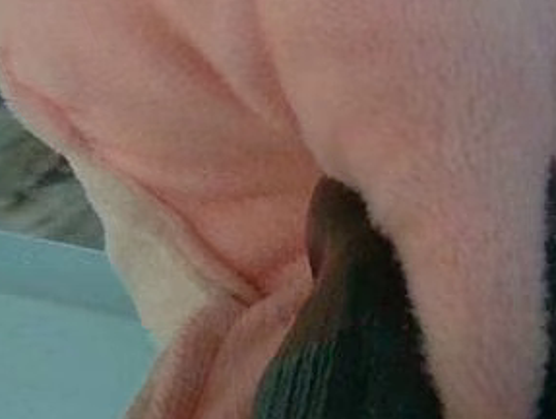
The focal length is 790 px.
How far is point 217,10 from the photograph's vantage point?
94mm

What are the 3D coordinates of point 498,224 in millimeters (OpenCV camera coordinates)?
(17, 1, 60)

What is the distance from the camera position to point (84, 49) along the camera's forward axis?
0.377 feet

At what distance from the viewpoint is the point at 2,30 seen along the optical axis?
126mm

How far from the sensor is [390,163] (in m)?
0.07

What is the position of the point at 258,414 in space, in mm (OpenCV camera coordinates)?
(-1, 16, 65)

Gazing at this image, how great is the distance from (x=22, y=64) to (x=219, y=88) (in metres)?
0.04

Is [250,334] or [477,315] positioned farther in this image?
[250,334]

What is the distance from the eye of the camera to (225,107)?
0.353 ft

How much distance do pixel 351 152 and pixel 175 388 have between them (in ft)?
0.16

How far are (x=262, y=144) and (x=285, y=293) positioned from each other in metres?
0.02

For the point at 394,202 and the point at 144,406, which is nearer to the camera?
the point at 394,202

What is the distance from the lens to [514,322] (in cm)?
5.8

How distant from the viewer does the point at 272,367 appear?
65 mm

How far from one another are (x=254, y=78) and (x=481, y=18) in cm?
3.4

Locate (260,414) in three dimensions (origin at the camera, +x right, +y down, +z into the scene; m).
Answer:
(-0.001, 0.016, 0.064)

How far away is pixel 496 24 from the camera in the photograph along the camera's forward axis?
0.223 ft

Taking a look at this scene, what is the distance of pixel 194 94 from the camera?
108mm

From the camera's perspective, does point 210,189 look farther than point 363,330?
Yes

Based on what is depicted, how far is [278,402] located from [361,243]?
0.01 metres
